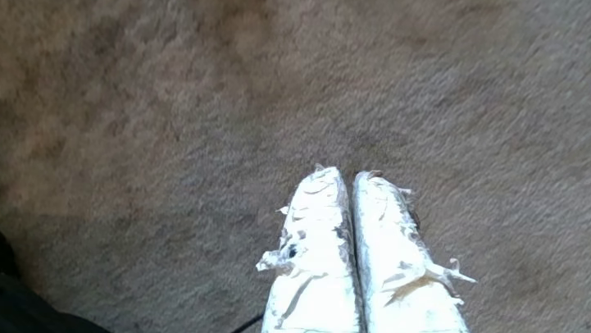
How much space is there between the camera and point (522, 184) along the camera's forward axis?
52.7 centimetres

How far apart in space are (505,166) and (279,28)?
0.857 ft

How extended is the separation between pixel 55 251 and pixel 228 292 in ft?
0.61

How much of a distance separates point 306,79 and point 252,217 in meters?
0.15

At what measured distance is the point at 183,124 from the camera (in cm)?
53.1

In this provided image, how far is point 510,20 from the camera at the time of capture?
51.5cm

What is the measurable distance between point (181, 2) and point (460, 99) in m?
0.28

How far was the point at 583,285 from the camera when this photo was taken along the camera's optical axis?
0.54m

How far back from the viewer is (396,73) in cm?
52.1

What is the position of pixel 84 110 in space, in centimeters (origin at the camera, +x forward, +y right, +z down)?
(53.2, -20.9, -5.5)

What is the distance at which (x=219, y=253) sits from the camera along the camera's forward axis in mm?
539

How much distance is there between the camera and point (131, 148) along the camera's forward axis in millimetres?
534

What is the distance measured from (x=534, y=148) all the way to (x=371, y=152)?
16.3 centimetres

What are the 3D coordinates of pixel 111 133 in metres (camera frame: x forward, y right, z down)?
(0.534, -0.183, -0.032)

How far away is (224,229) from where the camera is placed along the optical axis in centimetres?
53.7

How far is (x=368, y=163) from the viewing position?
528 millimetres

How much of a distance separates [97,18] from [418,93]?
1.045 ft

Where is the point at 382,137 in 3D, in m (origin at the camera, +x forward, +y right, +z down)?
(0.525, 0.086, -0.028)
